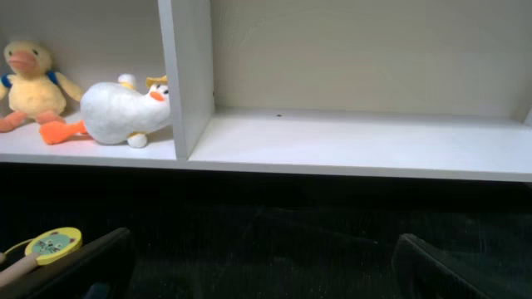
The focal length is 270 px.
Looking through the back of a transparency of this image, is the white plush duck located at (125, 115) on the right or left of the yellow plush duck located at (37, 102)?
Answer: left
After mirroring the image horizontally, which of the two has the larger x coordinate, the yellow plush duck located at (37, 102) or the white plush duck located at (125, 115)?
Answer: the yellow plush duck
